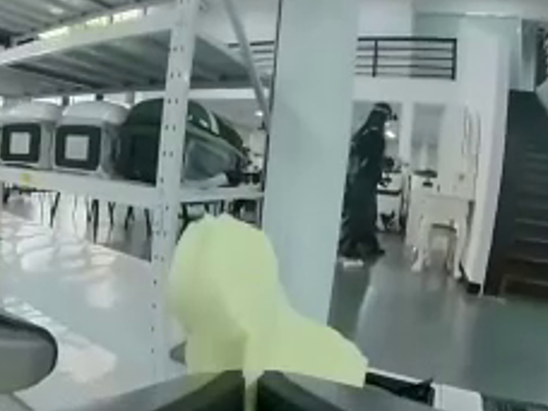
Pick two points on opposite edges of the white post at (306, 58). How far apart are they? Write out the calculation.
Physical size ≈ 25.5 cm
Edge pixels: (274, 56), (351, 61)
Size in pixels = sqrt((351 - 274)^2 + (61 - 56)^2) = 77 px
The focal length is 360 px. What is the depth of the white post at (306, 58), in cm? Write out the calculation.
Distance = focal length * physical size / size in pixels = 360 * 25.5 / 77 = 119.2 cm
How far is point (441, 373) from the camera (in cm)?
171.2
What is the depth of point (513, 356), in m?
1.80
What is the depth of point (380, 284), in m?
2.94
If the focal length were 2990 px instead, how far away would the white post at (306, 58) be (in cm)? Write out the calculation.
Distance = focal length * physical size / size in pixels = 2990 * 25.5 / 77 = 990.2 cm
